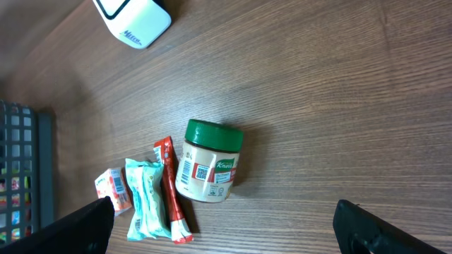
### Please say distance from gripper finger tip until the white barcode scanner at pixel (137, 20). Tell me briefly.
33.9 cm from the fingertips.

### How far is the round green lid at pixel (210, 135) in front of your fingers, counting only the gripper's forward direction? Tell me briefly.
About 14.2 cm.

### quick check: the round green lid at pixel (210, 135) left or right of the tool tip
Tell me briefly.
Left!

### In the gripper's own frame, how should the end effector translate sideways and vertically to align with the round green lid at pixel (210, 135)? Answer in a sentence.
It's 1.4 cm to the left and 3.6 cm down.

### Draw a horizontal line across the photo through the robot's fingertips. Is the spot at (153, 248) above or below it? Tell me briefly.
In the photo, the spot at (153, 248) is below the robot's fingertips.

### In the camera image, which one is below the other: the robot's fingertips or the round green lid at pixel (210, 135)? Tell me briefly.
The robot's fingertips appear below the round green lid at pixel (210, 135) in the camera image.

